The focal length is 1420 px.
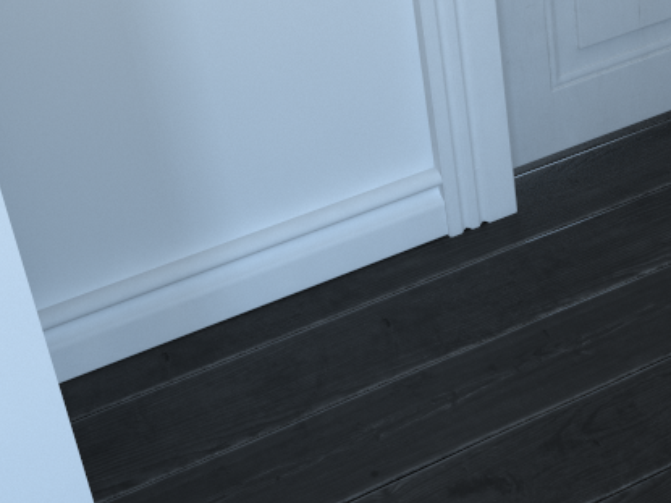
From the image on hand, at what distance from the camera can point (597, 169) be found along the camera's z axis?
2360 mm

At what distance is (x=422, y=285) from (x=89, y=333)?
487 mm

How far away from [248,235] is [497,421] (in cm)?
48

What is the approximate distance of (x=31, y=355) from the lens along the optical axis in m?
1.43

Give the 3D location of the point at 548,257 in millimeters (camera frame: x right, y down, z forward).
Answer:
(326, 11, 2183)

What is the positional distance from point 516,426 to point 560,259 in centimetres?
36

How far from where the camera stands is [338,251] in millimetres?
2201

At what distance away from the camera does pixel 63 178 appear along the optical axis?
1987 millimetres

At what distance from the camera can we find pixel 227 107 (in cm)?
203

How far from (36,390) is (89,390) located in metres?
0.65

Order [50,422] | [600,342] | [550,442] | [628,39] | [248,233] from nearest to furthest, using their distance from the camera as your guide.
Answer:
[50,422] < [550,442] < [600,342] < [248,233] < [628,39]

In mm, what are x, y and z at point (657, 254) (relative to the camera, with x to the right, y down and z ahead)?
(487, 7, 2147)

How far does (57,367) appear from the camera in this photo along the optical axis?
2.11 m

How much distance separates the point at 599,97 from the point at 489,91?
0.94ft

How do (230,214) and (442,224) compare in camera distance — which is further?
(442,224)

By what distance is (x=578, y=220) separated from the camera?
2.25 meters

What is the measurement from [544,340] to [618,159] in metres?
0.48

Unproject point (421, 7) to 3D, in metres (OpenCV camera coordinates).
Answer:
(0.12, -0.35, 2.04)

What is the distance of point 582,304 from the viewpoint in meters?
2.08

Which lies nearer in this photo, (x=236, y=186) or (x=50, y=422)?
(x=50, y=422)

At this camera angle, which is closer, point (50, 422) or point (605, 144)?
point (50, 422)

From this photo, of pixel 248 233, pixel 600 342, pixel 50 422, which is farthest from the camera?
pixel 248 233

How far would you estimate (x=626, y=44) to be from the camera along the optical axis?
2.33 metres
